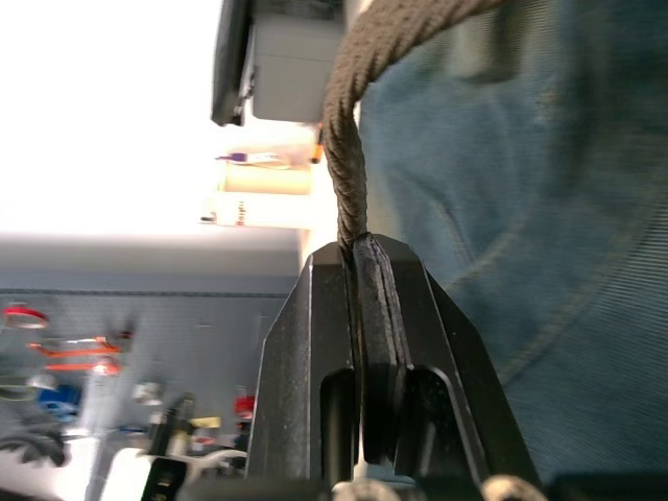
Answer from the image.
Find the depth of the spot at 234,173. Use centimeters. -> 83.4 centimeters
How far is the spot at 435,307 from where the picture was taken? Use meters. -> 0.068 meters
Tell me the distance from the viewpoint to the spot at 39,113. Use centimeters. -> 78.5 centimeters
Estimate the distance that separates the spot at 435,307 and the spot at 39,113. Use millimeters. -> 961 millimeters
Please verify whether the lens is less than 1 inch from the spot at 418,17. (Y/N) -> N
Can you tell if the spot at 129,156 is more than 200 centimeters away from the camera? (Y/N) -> N
